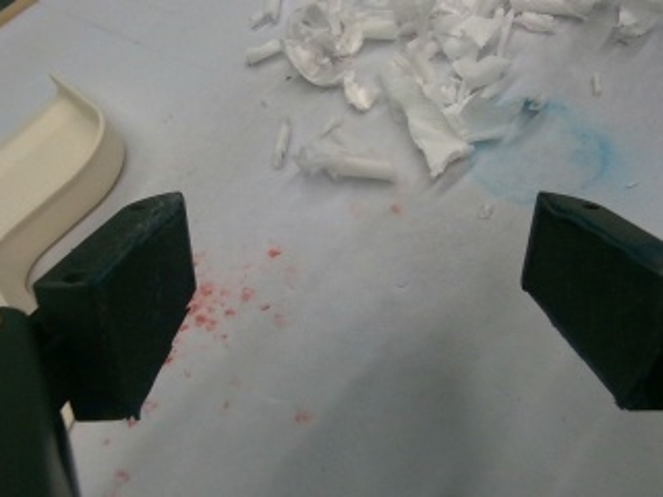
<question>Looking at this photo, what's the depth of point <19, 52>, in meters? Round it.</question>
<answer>0.31 m.</answer>
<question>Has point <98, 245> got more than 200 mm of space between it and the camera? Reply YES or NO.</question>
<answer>NO.</answer>
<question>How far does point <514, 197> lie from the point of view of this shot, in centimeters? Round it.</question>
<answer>15 cm.</answer>
